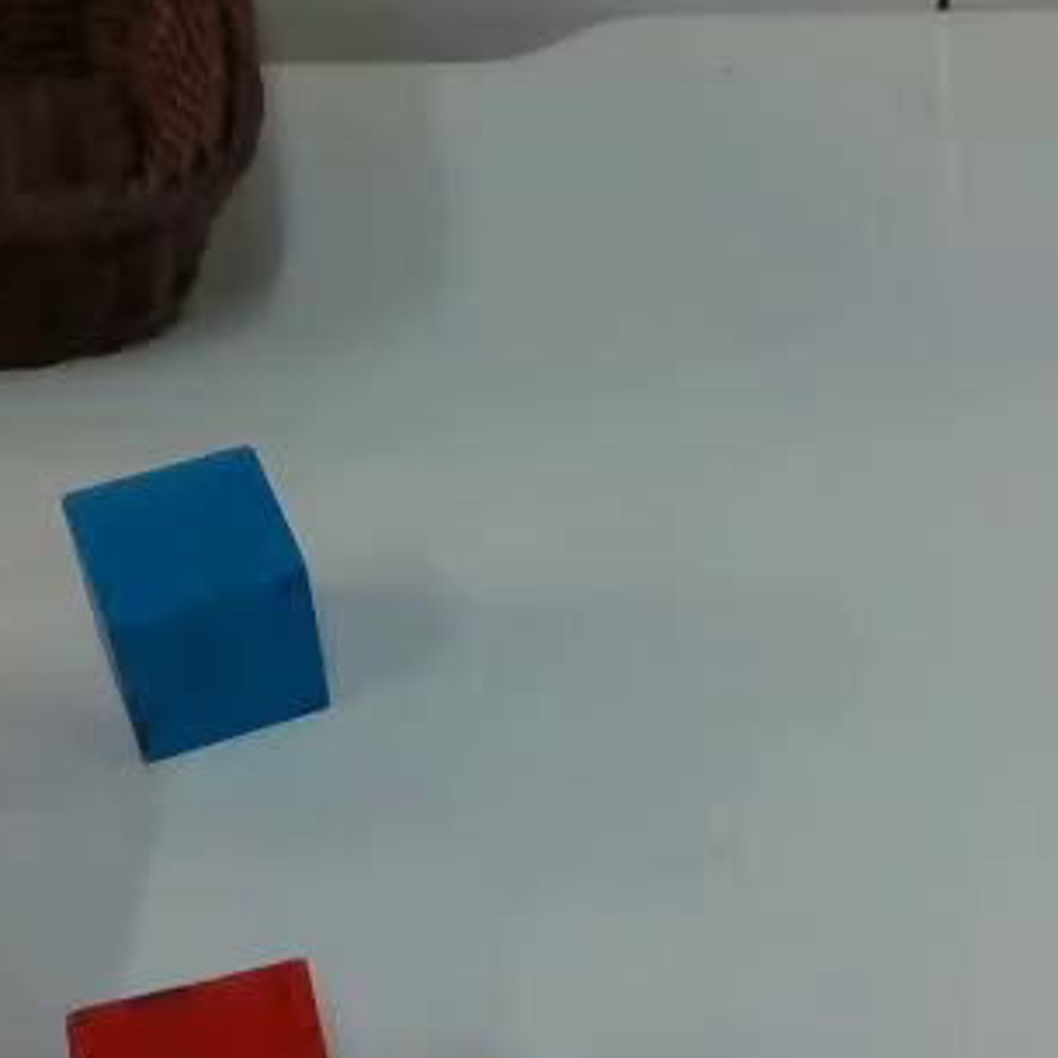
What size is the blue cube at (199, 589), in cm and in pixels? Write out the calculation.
Real size ≈ 6.6 cm
Edges: (162, 469), (243, 730)
Apparent size = √((243 − 162)² + (730 − 469)²) = 273 px
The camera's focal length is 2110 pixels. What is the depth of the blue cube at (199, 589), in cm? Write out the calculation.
Depth = focal length × real size ÷ apparent size = 2110 × 6.6 ÷ 273 = 51.0 cm
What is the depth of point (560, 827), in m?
0.50
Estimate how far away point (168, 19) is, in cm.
65.0
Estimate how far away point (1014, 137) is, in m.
0.67
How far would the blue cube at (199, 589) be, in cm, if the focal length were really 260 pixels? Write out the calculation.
Depth = focal length × real size ÷ apparent size = 260 × 6.6 ÷ 273 = 6.3 cm
